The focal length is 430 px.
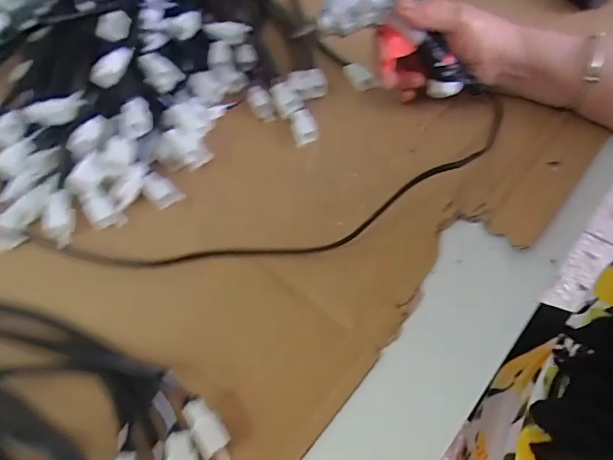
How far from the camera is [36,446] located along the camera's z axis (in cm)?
25.6

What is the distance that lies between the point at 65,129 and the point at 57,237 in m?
0.113

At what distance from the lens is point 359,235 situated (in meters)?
0.311

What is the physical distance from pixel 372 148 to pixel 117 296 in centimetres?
22.6

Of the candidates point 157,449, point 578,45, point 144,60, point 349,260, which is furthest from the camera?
point 144,60

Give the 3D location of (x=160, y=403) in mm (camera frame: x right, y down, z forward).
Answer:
(-84, 102, 260)

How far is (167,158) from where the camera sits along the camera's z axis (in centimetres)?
37.2

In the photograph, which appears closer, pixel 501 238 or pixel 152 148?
pixel 501 238

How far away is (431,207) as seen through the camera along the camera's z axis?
1.061 ft

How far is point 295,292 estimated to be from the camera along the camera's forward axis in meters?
0.300

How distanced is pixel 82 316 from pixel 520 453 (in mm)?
285

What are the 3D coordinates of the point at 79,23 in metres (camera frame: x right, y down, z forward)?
(-0.211, -0.193, 0.438)

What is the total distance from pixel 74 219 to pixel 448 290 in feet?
0.931

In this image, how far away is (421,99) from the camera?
384 mm

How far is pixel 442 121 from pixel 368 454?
0.920 feet

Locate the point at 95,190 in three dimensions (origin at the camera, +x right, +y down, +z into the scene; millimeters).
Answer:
(-159, -29, 349)

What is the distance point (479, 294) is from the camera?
11.61 inches

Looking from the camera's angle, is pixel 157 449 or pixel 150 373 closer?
pixel 157 449

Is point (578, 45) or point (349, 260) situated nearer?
point (349, 260)

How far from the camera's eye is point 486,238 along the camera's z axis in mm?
316

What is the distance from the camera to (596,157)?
0.342m

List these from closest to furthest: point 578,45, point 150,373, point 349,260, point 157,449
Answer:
point 157,449 < point 150,373 < point 349,260 < point 578,45

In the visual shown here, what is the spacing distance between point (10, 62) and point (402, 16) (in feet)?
1.285
